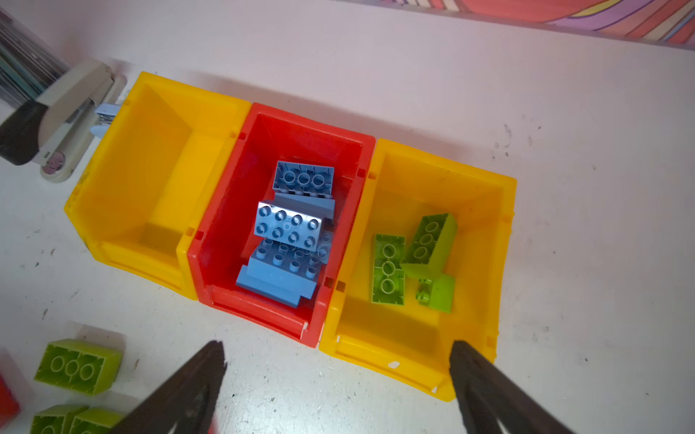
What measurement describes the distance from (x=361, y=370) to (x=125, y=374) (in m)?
0.24

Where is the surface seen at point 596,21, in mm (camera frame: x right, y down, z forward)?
(364, -252, 339)

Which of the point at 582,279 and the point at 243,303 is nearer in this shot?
the point at 243,303

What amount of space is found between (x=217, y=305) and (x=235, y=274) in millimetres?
35

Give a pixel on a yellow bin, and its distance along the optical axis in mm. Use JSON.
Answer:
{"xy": [478, 232], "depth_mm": 218}

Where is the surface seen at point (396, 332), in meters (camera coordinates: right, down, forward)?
(0.062, 0.110, 0.244)

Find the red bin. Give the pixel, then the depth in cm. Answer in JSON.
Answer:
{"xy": [225, 210], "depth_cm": 21.6}

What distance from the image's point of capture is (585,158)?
286mm

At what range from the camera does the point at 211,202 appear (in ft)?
0.68

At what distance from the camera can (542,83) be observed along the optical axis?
313 millimetres

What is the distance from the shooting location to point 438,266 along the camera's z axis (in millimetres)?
217

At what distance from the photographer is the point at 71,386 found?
0.763ft

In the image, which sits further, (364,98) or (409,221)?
(364,98)

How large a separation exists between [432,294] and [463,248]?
0.174 ft

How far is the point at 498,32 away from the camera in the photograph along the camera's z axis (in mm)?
335

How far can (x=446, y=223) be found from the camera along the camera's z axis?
23.1 cm

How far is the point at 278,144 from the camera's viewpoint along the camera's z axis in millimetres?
263

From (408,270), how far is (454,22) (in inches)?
13.38

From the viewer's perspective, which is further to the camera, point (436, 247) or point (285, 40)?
point (285, 40)
